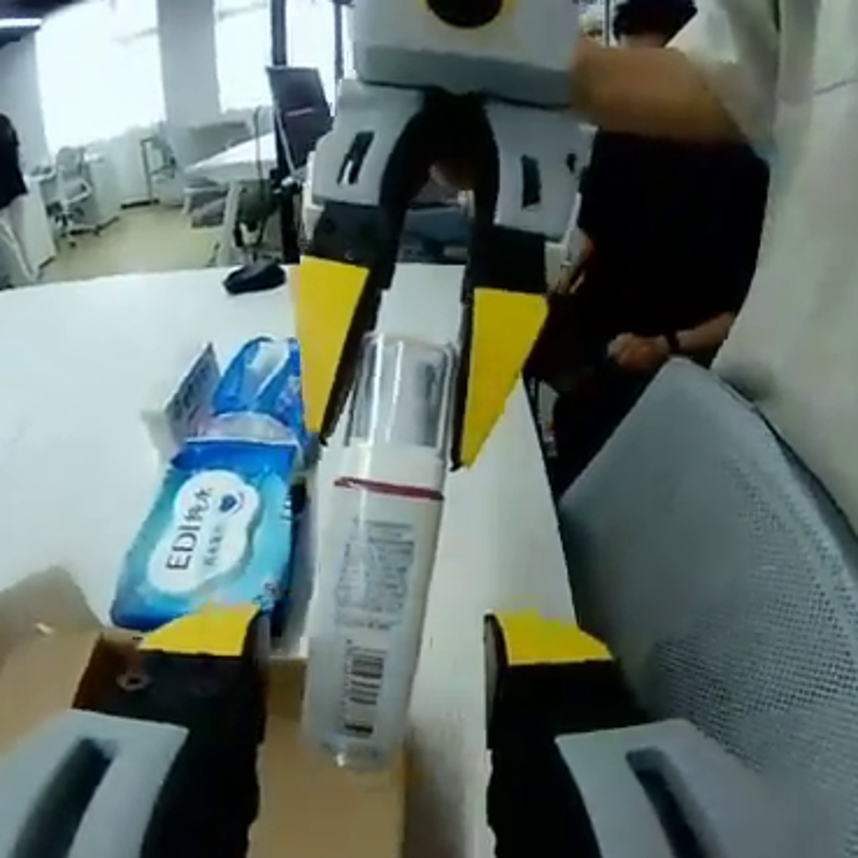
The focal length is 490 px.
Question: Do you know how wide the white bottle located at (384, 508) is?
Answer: 0.028m

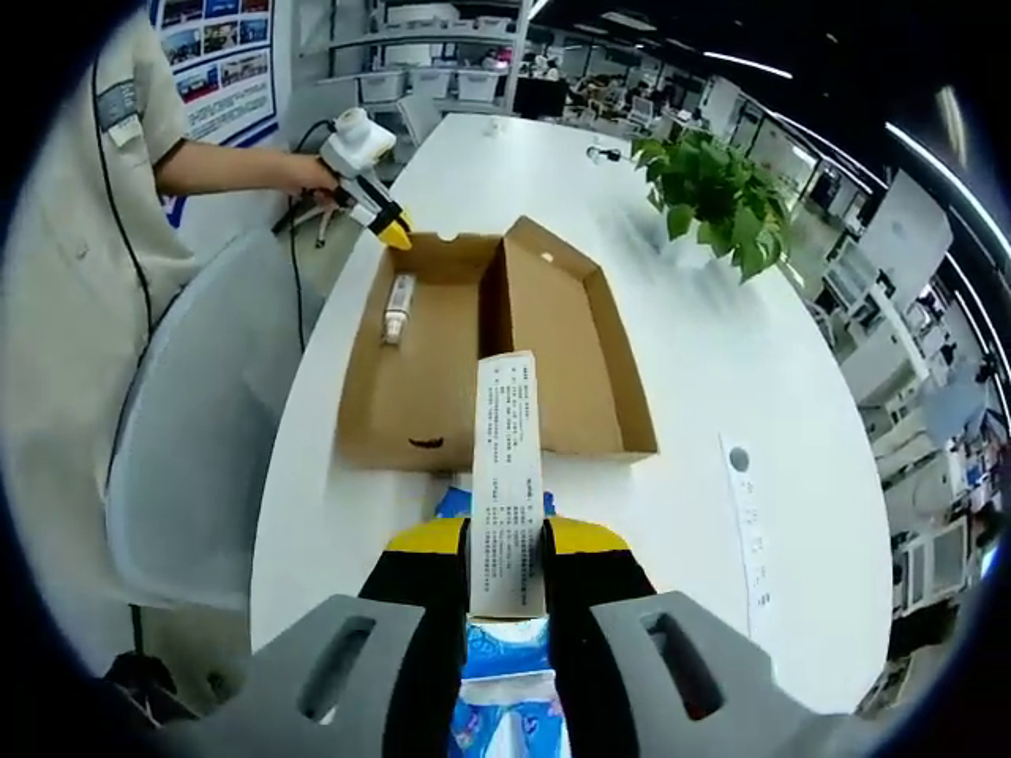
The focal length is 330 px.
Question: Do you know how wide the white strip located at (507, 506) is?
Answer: 0.026m

